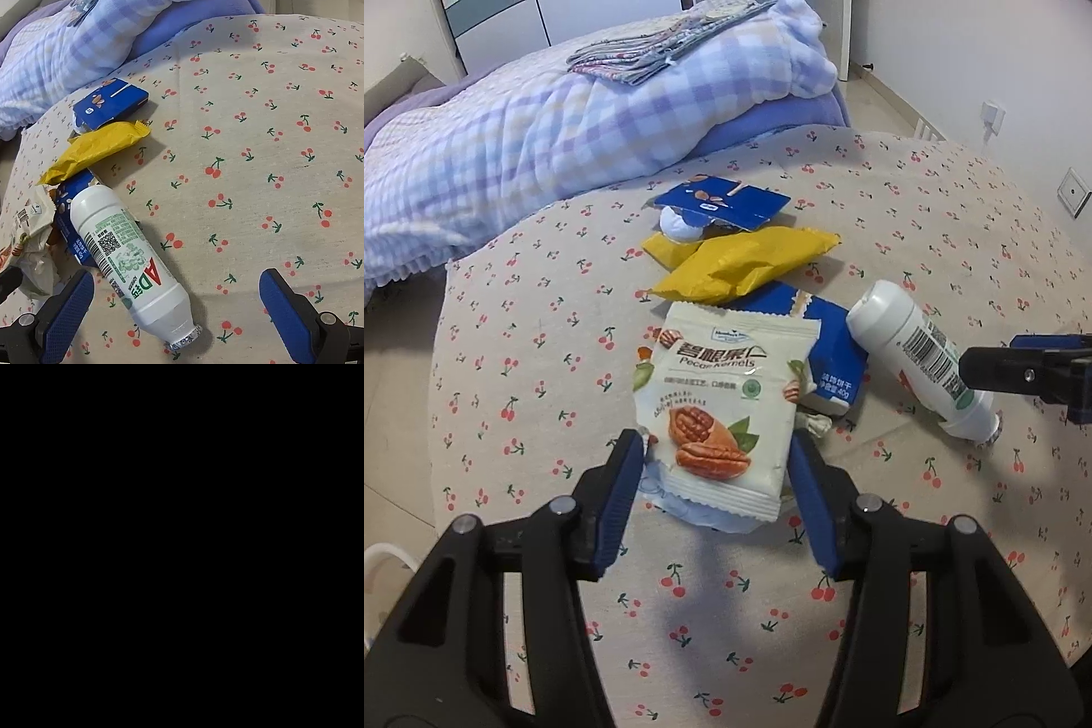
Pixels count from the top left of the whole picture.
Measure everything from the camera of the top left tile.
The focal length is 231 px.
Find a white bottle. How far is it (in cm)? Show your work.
Location: (127, 257)
Opposite edges: (111, 284), (156, 252)
Span in pixels = √((156 − 111)² + (284 − 252)²) = 55 px
Actual span ≈ 3.3 cm
Distance from the camera = focal length × actual span ÷ span in pixels = 231 × 3.3 ÷ 55 = 13.9 cm
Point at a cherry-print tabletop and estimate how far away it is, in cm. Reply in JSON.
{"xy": [307, 126], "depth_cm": 15.7}
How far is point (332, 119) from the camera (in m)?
0.149
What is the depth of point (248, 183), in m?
0.163
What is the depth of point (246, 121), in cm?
18.1
